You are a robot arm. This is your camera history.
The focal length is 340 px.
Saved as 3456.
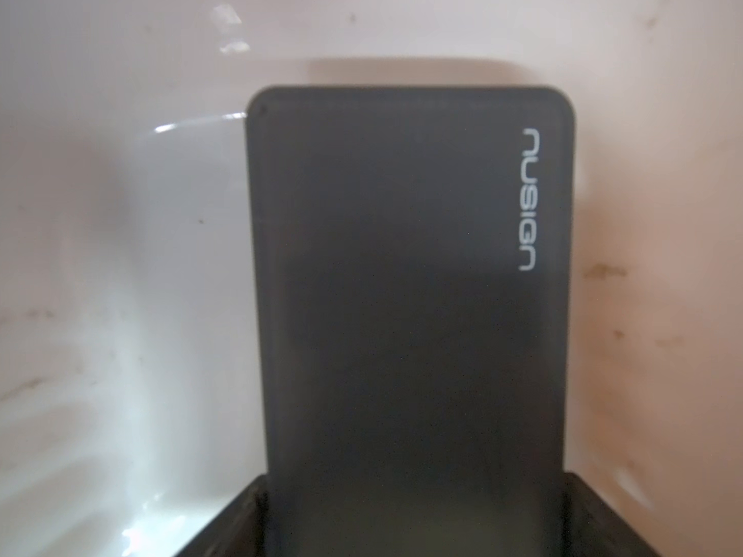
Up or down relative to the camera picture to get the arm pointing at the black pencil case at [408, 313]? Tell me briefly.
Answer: Up.
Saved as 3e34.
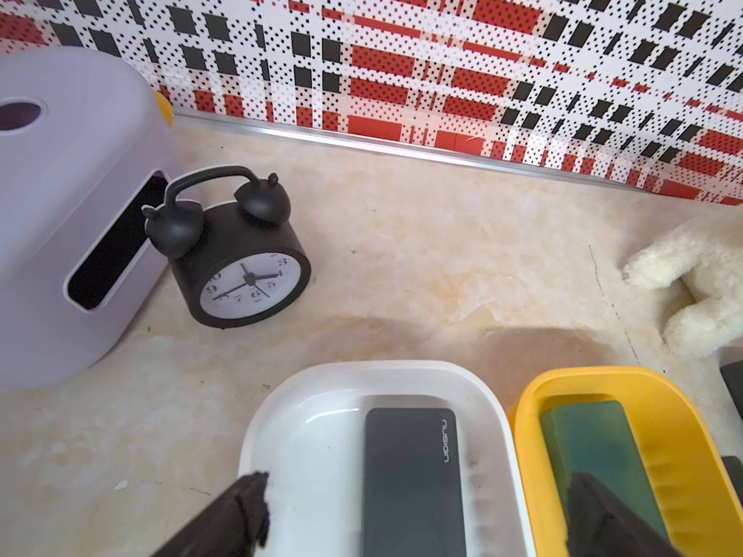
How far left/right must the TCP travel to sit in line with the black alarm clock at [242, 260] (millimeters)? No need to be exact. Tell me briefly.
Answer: 112 mm left to line up with the black alarm clock at [242, 260].
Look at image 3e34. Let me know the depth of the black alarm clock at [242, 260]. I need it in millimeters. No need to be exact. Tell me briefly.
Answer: Roughly 223 mm from the viewpoint.
